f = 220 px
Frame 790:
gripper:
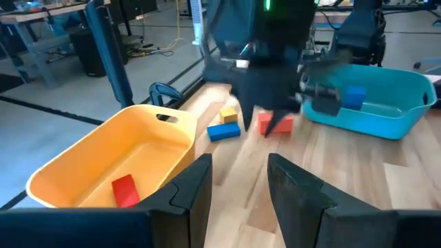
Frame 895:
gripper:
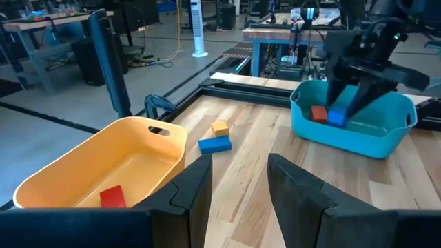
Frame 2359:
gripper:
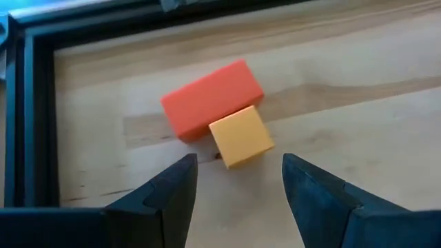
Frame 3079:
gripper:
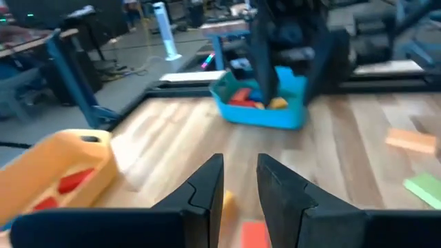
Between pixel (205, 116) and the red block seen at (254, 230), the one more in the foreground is the red block seen at (254, 230).
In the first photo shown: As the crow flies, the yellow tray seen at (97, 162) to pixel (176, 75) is 268 cm.
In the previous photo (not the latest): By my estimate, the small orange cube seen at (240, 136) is 14 cm from the camera.
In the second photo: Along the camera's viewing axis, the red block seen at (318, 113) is 47 cm out.
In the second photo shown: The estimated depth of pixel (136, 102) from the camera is 256 cm.
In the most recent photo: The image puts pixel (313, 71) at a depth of 21 cm.
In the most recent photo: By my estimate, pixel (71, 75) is 163 cm from the camera.
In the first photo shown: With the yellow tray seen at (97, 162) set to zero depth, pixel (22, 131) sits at 171 cm.
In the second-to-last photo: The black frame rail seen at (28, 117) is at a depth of 16 cm.
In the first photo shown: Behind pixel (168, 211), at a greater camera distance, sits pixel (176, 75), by 284 cm.
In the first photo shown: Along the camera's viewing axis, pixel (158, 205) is 6 cm out.
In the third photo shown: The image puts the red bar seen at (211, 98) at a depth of 14 cm.
